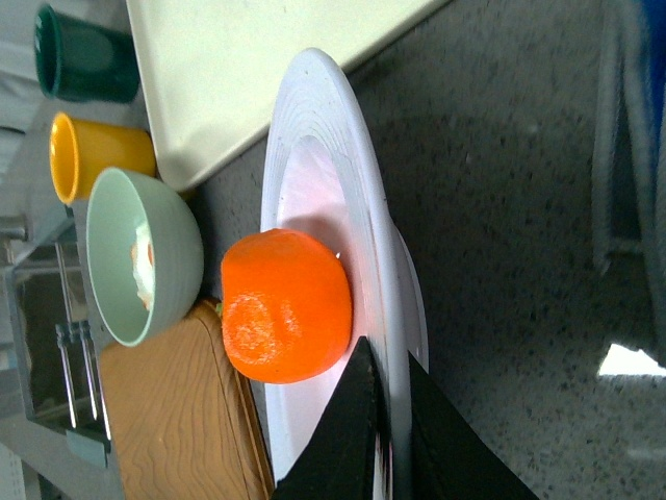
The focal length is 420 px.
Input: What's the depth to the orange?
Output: 143 mm.
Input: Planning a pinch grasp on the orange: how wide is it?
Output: 48 mm.
